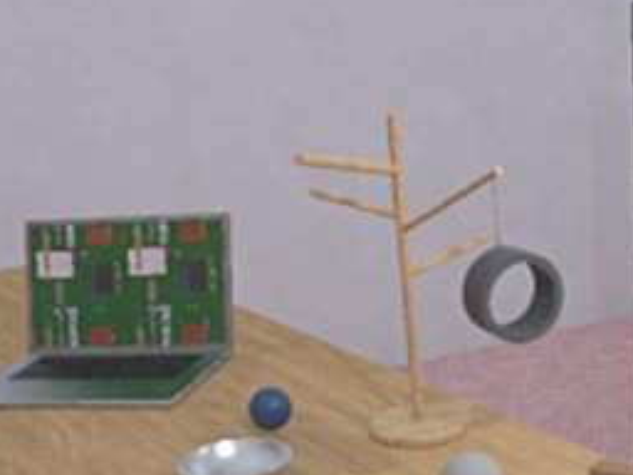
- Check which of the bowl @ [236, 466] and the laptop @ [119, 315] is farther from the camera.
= laptop
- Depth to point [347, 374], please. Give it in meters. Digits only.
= 1.71
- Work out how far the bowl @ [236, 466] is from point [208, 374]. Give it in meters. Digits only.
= 0.37
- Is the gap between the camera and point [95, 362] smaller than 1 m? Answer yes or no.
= no
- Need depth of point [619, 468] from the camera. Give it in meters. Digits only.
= 1.23
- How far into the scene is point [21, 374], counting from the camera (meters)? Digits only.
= 1.83
